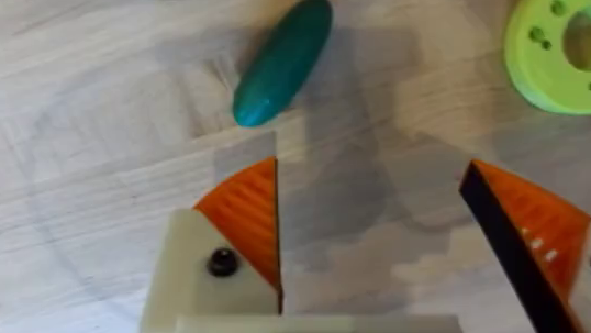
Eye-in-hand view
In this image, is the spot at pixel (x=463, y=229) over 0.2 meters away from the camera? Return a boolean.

true

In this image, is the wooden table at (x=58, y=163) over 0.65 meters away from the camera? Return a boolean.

false

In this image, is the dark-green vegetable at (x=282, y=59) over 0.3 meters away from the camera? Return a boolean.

false

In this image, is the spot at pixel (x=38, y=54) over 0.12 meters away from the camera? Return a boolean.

true

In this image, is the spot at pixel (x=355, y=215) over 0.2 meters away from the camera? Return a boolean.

true

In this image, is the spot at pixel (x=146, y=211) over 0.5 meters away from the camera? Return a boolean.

false

